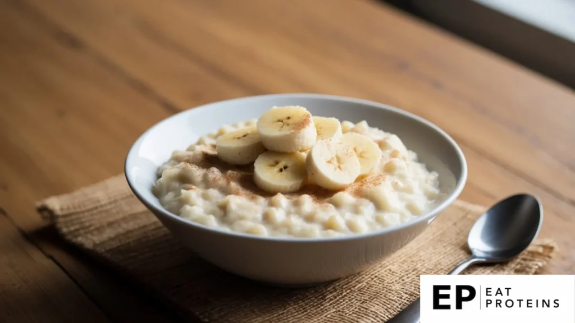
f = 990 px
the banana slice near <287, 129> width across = 2.9 centimetres
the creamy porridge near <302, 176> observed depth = 48.7 centimetres
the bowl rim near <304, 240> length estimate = 16.2 centimetres
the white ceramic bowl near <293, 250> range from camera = 43.8 centimetres
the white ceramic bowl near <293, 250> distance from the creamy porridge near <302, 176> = 5.9 centimetres
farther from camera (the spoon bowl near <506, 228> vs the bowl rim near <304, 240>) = The spoon bowl
